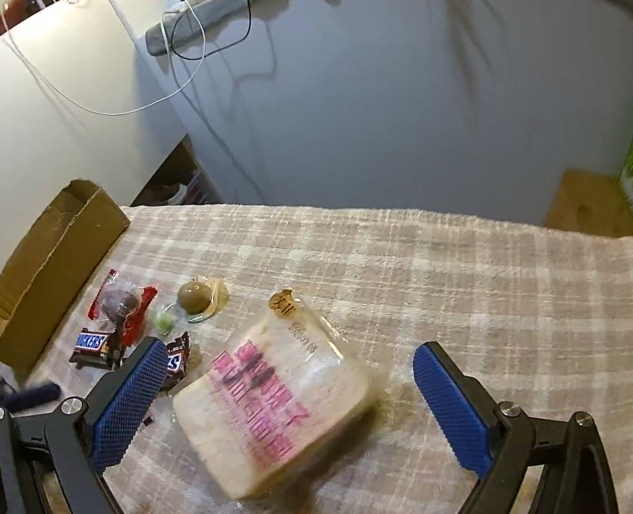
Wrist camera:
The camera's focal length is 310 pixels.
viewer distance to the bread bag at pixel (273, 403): 142 mm
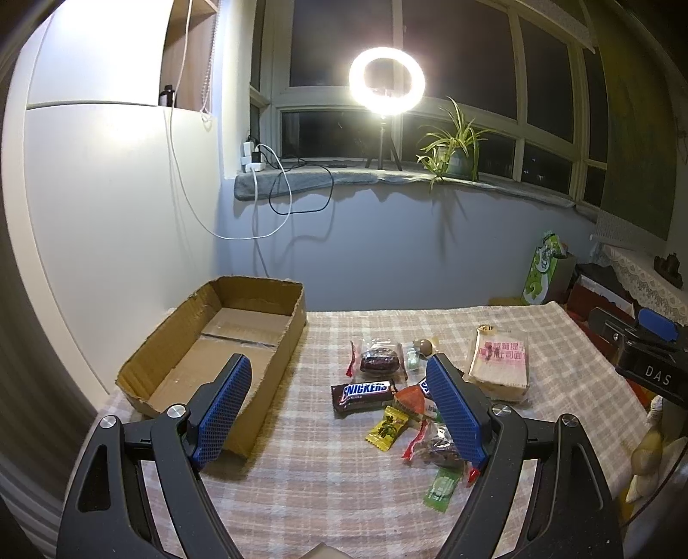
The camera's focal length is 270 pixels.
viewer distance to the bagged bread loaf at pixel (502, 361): 288 mm
